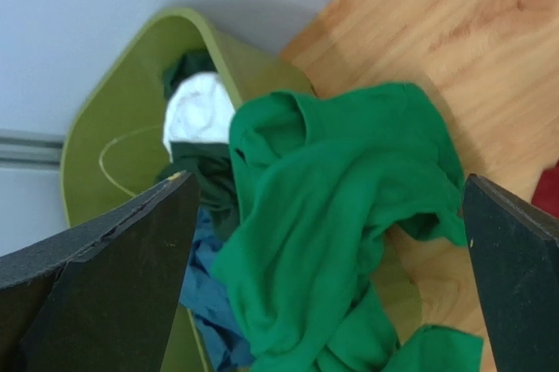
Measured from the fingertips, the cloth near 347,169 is 170 mm away.
